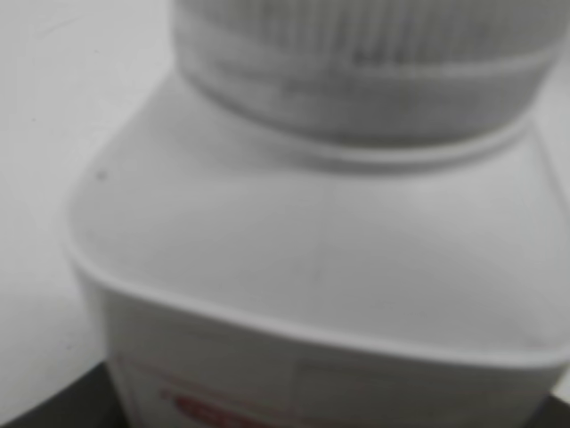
farther item, point (105, 114) vs point (555, 115) = Point (555, 115).
depth order point (59, 107) vs point (142, 37) - farther = Point (142, 37).
point (4, 216) z-depth = 15.6 centimetres.
closest between point (8, 334) and point (46, 251) = Point (8, 334).
3D dist point (4, 216) to point (8, 334) = 5.1 centimetres.
